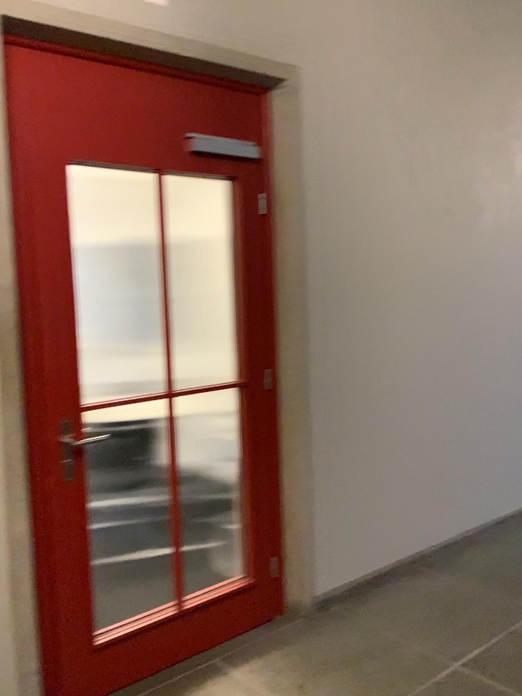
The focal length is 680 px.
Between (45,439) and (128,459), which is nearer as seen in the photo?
(45,439)

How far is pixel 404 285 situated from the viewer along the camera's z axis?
11.8ft

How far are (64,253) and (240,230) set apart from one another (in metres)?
0.85

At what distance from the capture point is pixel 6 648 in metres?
2.28

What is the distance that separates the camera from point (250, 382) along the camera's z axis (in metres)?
3.01

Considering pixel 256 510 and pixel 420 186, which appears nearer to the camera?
pixel 256 510

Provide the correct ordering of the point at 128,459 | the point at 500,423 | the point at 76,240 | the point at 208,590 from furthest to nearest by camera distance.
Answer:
the point at 500,423 > the point at 128,459 > the point at 208,590 > the point at 76,240

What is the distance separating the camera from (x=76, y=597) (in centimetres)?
249

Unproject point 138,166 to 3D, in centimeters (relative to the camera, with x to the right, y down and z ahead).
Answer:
(-46, -68, 257)

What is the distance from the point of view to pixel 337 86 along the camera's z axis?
10.5 ft

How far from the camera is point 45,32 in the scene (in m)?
2.24

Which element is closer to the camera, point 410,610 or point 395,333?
point 410,610

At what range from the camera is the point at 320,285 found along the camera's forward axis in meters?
3.17

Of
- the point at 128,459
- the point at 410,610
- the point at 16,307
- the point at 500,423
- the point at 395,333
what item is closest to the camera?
the point at 16,307

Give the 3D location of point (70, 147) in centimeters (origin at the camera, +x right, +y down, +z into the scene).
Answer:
(-67, -70, 239)

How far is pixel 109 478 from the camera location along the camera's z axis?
395 cm

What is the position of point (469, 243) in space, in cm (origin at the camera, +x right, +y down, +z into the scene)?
(122, -61, 399)

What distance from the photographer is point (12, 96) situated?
7.37 ft

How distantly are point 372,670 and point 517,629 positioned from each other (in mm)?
754

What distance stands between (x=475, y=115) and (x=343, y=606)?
9.23ft

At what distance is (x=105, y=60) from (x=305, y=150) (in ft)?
3.21

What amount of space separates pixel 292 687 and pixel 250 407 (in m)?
1.11

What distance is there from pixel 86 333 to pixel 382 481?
71.7 inches
